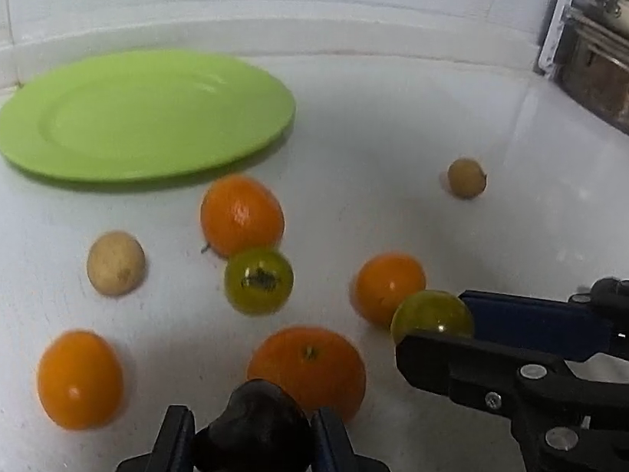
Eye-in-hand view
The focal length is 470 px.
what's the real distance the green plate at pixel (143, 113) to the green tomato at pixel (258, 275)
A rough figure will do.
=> About 20 centimeters.
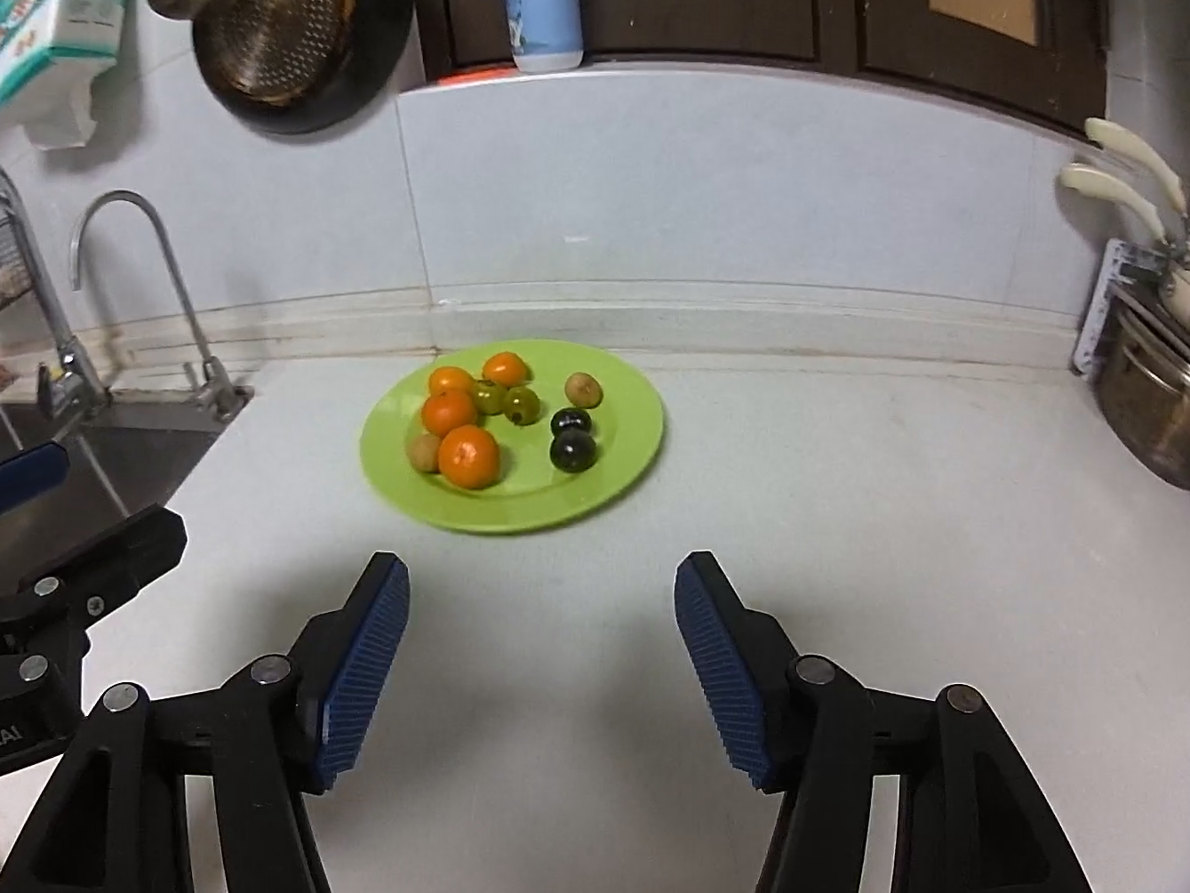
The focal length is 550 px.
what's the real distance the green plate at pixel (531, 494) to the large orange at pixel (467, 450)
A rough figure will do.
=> About 5 centimeters.
